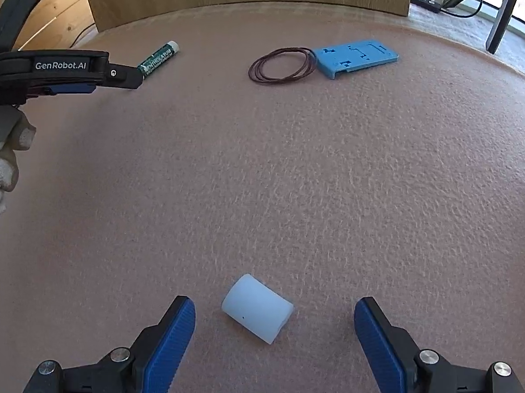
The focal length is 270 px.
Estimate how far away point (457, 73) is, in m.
0.182
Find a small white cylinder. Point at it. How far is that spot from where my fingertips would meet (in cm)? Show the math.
Where the fingertips would meet: at (276, 303), depth: about 12.9 cm
Small white cylinder: at (250, 302), depth: about 12.0 cm
Ahead = object depth - fingertip depth = 12.0 - 12.9 = -0.9 cm
Right of the fingertips: about -1.1 cm
Down from the fingertips: about -0.3 cm
Distance = sqrt(ahead^2 + right^2 + down^2) = sqrt((-0.9)^2 + (-1.1)^2 + (-0.3)^2) = 1.5 cm
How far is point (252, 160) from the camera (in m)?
0.164
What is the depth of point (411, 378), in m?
0.063
